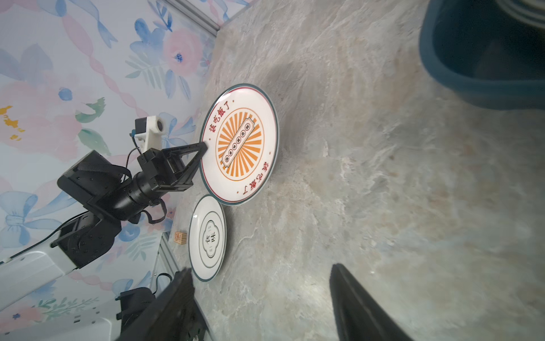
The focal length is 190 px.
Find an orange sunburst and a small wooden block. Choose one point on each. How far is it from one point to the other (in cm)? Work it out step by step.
Orange sunburst: at (240, 145), depth ≈ 30.8 cm
Small wooden block: at (180, 237), depth ≈ 56.6 cm
Difference in the image plane ≈ 30.1 cm
Depth difference = 56.6 − 30.8 = 25.8 cm
Total distance = √(difference in the image plane² + depth difference²) = √(30.1² + 25.8²) = 39.6 cm
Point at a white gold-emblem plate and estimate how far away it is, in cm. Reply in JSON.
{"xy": [207, 237], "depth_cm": 46.2}
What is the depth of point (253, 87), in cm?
28.7
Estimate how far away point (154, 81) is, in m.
0.630
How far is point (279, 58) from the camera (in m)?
0.387
